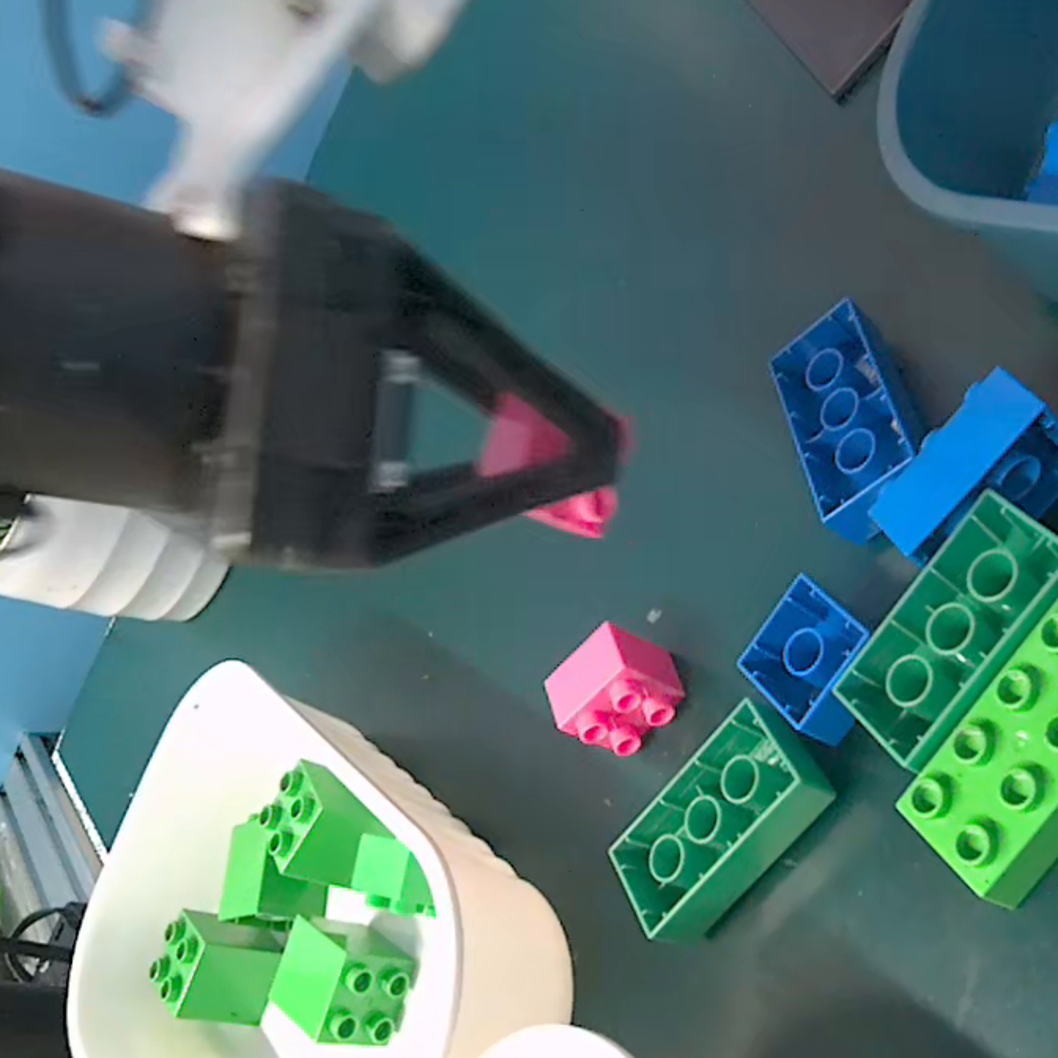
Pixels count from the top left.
Centring the green brick located at x=1054, y=734 horizontally in the photo means moving it to the left.
In camera directions, the long green lego located at x=1000, y=569 must be moved to the green brick located at x=1054, y=734 by 0.5 cm to the right, 3.7 cm down and 2.2 cm back.
